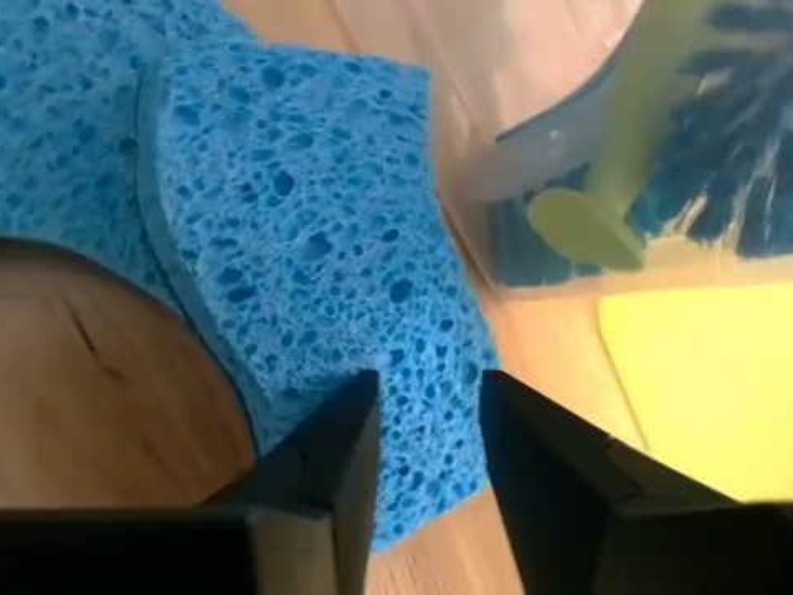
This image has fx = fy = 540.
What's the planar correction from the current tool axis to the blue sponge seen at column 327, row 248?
left 0.022 metres, up 0.027 metres

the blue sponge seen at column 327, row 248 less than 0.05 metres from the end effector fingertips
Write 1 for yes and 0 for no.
1

